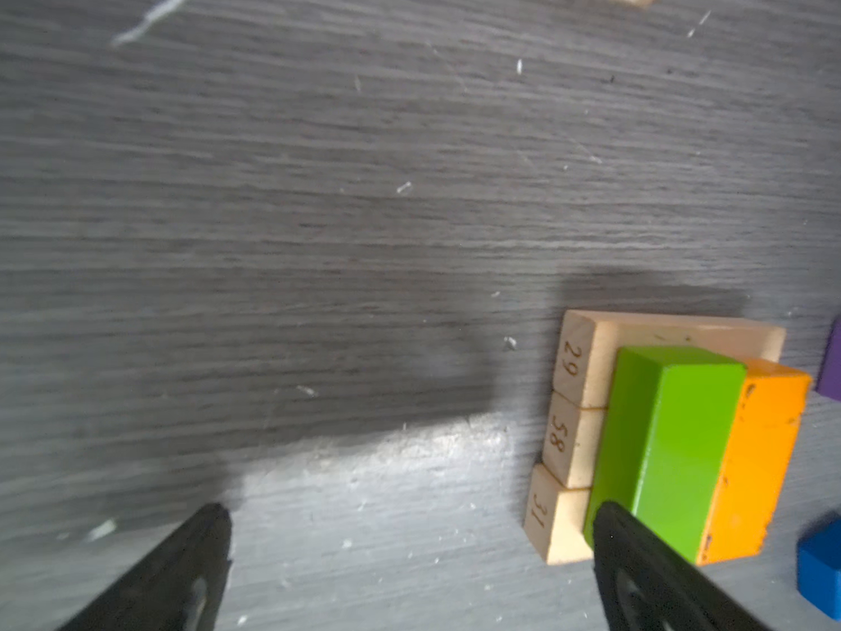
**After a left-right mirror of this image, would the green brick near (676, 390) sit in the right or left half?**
Left

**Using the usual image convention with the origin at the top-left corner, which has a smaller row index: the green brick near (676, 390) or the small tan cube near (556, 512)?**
The green brick

